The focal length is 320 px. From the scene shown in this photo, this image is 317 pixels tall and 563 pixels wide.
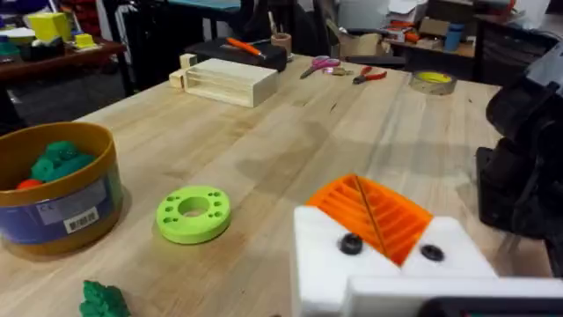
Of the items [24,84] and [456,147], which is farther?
[24,84]

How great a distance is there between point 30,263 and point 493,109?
55.7 cm

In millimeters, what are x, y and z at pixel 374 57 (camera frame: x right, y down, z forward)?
(365, -398, 1227)

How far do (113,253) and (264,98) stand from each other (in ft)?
1.502

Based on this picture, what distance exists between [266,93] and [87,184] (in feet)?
1.511

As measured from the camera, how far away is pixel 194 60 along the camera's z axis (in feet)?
2.581

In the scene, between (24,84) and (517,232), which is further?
(24,84)

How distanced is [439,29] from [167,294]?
2.257m

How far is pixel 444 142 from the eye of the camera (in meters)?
0.579

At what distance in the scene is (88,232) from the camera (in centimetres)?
34.6

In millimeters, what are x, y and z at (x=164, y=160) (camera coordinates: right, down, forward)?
(-182, -2, 507)

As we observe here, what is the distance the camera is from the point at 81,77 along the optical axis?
3.071m

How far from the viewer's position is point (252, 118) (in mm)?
638

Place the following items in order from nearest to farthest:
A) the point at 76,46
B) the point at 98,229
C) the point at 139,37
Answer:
the point at 98,229 → the point at 76,46 → the point at 139,37

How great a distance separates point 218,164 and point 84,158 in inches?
7.18

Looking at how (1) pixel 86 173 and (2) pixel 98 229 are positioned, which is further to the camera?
(2) pixel 98 229

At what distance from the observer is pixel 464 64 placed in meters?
1.961

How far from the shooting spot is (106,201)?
35.3 cm

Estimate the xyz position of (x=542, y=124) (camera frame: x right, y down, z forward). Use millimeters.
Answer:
(286, -40, 347)

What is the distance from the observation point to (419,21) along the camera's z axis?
209.0 cm

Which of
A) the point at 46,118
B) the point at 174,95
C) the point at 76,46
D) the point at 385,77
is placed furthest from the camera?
the point at 46,118

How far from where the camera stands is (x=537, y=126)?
13.82 inches

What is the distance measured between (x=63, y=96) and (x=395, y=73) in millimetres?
2810
